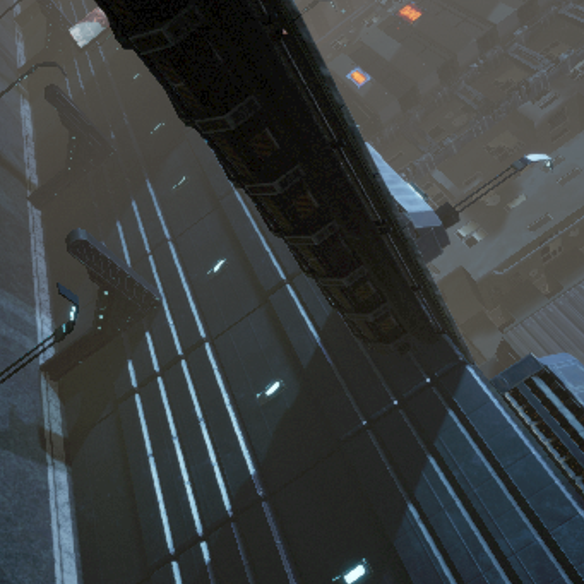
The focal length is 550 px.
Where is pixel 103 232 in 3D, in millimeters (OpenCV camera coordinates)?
(-8012, -2360, 25353)

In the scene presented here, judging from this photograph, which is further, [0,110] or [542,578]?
[0,110]

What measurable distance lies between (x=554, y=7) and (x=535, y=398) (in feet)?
108

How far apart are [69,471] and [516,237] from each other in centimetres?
2427

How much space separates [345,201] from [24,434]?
1301 centimetres

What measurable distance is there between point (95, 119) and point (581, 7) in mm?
29513

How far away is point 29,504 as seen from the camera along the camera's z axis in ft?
50.2

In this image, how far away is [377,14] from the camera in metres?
47.4

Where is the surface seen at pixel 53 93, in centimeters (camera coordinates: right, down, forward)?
(-1019, -837, 2668)

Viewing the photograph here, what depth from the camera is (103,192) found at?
27.1 m

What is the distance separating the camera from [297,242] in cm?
1062

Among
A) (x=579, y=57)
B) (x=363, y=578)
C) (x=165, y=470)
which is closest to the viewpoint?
(x=363, y=578)

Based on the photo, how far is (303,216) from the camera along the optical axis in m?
10.1

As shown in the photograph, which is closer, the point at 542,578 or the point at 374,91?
the point at 542,578

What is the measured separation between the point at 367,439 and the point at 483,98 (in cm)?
2838

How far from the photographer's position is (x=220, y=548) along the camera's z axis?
12.9 metres

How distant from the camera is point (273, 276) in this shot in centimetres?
1776

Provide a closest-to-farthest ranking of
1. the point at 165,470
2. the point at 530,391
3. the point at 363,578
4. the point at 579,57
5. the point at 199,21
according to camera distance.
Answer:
the point at 199,21 < the point at 363,578 < the point at 530,391 < the point at 165,470 < the point at 579,57

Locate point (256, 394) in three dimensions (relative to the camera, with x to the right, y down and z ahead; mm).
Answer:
(-980, 3002, 15532)

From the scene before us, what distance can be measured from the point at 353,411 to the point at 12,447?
1018 centimetres

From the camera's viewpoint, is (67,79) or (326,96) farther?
(67,79)

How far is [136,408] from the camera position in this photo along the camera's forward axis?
17.4m

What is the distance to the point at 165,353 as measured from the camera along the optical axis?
59.9 ft
